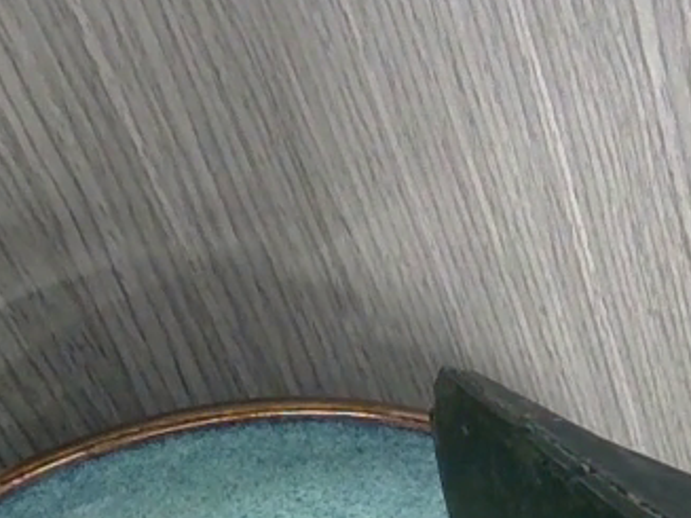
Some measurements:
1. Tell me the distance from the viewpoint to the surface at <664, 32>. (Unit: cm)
20.0
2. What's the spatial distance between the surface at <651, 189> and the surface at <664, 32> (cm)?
3.3
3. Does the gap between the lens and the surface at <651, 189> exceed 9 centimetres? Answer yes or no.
Yes
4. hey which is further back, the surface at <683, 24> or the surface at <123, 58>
surface at <683, 24>
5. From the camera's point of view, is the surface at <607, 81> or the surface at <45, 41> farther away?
surface at <607, 81>
